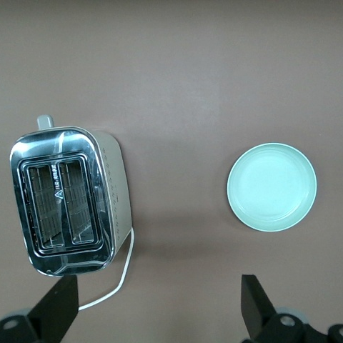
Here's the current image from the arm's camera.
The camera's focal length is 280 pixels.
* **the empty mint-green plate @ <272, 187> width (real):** 200mm
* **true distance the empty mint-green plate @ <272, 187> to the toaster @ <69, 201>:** 431mm
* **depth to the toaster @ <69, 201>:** 467mm
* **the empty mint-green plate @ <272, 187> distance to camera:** 628mm
